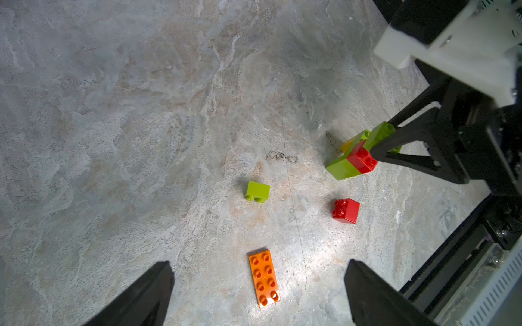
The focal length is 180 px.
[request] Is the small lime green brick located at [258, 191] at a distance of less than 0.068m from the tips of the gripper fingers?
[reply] No
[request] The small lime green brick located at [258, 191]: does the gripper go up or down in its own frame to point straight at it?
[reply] Down
